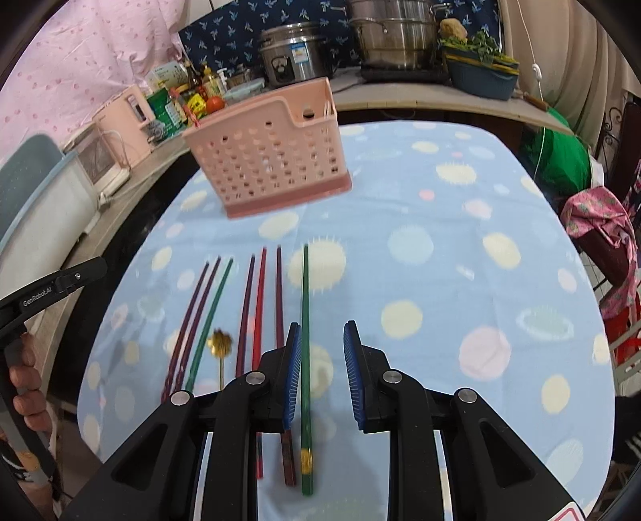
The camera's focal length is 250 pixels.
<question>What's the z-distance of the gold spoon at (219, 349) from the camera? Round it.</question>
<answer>22 centimeters</answer>
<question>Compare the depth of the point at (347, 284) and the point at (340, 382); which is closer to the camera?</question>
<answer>the point at (340, 382)</answer>
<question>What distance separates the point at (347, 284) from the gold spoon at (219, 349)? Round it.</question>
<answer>14 centimeters</answer>
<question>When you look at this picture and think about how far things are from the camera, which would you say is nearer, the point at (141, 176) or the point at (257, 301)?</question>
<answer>the point at (257, 301)</answer>
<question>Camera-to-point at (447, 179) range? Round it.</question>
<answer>29 centimeters</answer>
